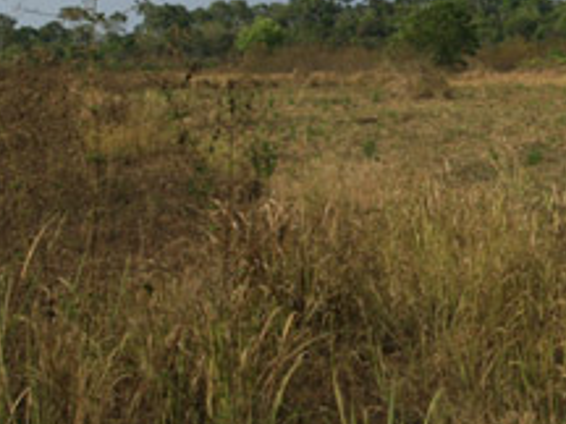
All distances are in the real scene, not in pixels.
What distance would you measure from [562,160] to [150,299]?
6377mm

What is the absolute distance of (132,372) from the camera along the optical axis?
2.72 metres

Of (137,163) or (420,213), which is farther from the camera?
(137,163)

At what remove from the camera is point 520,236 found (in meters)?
3.80

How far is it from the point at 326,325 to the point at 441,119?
1032 centimetres

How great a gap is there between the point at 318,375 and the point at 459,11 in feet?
138

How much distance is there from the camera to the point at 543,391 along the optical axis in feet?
9.55

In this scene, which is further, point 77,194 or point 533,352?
point 77,194

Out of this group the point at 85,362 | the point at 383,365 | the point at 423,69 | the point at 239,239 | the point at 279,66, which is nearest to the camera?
the point at 85,362

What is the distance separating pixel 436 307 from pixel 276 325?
0.60 m

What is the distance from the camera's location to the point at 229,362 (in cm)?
279

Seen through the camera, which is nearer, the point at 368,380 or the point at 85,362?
the point at 85,362

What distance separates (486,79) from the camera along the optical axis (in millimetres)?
27559

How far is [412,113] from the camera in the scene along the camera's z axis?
1450 cm

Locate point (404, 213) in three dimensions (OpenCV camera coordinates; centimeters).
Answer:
(54, 0, 432)

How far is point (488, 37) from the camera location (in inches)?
2608

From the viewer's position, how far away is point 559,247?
3746 millimetres

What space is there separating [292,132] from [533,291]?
8.41 m

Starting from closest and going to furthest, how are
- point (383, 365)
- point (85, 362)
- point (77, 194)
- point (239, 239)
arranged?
point (85, 362) → point (383, 365) → point (239, 239) → point (77, 194)

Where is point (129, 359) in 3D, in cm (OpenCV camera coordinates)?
(-40, 41, 288)

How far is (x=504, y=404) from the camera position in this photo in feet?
9.35

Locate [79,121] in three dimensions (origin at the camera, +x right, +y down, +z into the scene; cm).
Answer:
(-119, -55, 649)

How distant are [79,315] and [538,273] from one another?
163 cm
